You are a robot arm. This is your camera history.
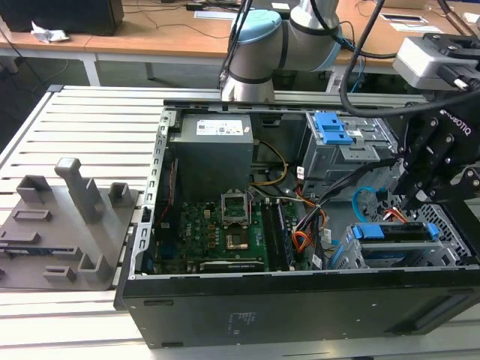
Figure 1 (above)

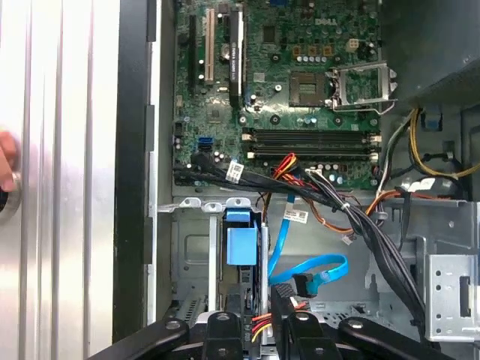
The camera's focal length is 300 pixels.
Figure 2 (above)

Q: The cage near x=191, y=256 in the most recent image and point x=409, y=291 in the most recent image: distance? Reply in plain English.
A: They're about 23.4cm apart.
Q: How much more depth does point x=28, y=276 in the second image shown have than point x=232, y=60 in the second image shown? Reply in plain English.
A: Looks like 8.2cm.
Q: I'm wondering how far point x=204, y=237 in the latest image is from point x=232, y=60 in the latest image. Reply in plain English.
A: Looks like 20.5cm.
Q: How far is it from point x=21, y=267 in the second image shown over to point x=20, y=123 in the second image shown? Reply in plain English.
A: Roughly 18.3cm.
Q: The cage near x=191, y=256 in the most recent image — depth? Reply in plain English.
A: 36.6cm.
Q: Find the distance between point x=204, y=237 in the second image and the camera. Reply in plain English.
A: That's 36.6cm.
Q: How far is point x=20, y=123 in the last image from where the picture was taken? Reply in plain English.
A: The camera is 37.3cm from point x=20, y=123 in the last image.
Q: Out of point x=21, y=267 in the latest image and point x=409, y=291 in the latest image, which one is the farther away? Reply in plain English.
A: Point x=21, y=267 in the latest image is deeper.
